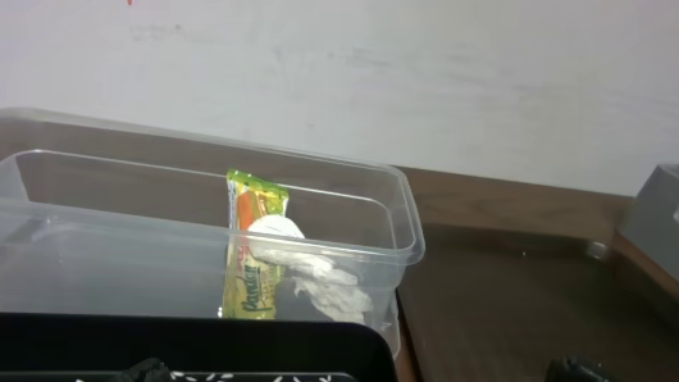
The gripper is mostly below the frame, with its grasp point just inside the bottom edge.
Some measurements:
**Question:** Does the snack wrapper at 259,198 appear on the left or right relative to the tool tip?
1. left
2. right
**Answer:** 1

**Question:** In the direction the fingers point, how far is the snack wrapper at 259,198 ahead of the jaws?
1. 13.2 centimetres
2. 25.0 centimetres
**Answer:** 2

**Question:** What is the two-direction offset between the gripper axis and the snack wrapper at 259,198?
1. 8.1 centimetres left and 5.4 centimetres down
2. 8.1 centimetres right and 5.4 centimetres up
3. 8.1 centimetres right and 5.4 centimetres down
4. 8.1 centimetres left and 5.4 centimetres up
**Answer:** 1

